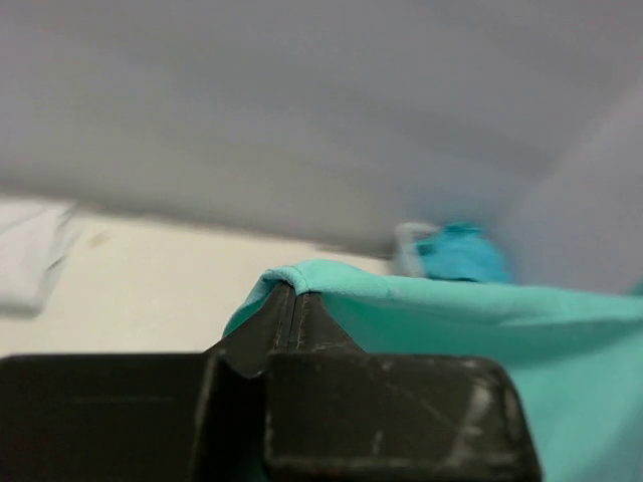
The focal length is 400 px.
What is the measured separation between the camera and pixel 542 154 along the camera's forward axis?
825mm

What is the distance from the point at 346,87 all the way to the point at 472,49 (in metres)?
0.21

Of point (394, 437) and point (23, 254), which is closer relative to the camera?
point (394, 437)

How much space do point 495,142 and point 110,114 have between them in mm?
708

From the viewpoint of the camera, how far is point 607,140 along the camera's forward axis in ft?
2.54

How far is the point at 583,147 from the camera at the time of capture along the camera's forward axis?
81.3 cm

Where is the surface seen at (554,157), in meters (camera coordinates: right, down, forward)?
(0.516, -0.188, 0.839)

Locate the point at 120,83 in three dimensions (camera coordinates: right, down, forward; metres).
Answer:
(-0.294, -0.244, 0.593)

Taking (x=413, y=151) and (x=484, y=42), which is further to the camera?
(x=413, y=151)

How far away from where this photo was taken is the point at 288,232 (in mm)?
904

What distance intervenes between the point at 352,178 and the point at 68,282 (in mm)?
540

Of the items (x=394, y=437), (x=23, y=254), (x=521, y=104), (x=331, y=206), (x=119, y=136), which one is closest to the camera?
(x=394, y=437)

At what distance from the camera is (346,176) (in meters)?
0.80

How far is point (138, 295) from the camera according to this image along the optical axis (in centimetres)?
65.9

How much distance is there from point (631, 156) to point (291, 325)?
0.89 meters

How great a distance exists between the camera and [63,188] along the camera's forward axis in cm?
72.3

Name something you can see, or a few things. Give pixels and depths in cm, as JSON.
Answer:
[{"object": "table", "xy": [151, 281], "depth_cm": 68.5}, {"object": "white folded cloth", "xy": [30, 261], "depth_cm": 58.4}]

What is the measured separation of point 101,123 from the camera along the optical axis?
0.64 meters
